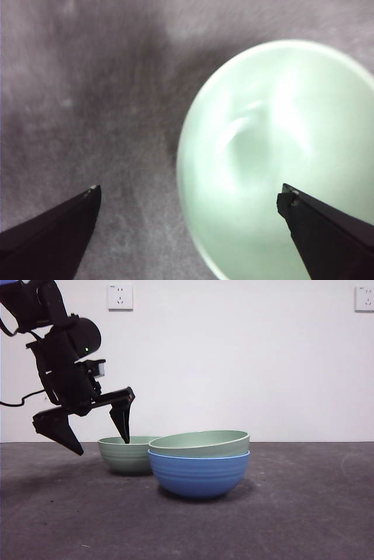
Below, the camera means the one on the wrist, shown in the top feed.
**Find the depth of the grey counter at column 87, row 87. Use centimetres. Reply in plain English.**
From the lens, the grey counter at column 87, row 87 is about 17.7 centimetres away.

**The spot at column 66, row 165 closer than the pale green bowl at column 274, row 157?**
yep

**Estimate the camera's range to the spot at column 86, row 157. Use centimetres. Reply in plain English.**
In camera coordinates, the spot at column 86, row 157 has a depth of 17.2 centimetres.

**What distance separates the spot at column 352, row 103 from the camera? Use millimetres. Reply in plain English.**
The range from the camera to the spot at column 352, row 103 is 177 millimetres.

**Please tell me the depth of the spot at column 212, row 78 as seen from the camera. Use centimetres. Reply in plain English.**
The camera is separated from the spot at column 212, row 78 by 14.1 centimetres.

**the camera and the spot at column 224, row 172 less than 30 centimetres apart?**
yep

